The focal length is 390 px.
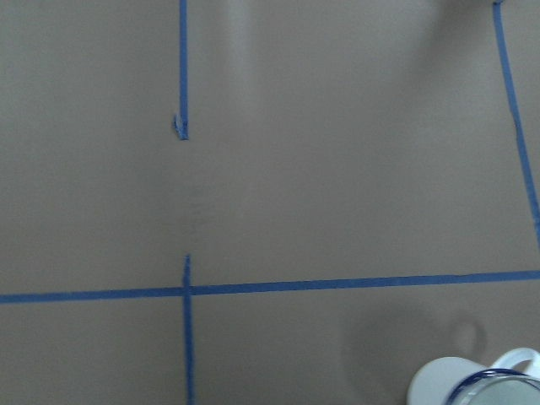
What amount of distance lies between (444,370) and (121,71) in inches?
19.46

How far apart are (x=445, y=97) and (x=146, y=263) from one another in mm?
400

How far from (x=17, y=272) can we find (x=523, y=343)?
1.837 ft

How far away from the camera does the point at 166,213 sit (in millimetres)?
450

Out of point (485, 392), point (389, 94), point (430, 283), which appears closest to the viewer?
point (485, 392)

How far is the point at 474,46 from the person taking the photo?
48.0 centimetres

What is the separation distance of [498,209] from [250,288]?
29.2 cm

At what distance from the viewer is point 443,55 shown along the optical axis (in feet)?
1.571

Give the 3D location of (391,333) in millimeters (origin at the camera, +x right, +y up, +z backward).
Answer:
(129, -138, -417)

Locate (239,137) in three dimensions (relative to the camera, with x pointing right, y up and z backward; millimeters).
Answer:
(-37, 80, -466)

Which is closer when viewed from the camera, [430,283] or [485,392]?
[485,392]

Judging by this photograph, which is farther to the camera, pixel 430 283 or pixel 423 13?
pixel 423 13

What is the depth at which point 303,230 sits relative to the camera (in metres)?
0.442

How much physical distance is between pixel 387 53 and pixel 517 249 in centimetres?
27.3

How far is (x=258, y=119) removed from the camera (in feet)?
1.540

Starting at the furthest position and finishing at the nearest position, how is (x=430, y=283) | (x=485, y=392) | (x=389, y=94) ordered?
(x=389, y=94) → (x=430, y=283) → (x=485, y=392)

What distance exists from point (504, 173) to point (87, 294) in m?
0.491

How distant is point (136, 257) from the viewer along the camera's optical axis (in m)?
0.441

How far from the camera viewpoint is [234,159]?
46.1cm

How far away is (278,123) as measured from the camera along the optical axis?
0.468m

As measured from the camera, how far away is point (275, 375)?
41.3 cm

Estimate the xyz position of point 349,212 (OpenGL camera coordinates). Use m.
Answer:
(0.090, -0.009, -0.444)

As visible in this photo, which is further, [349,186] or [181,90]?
[181,90]
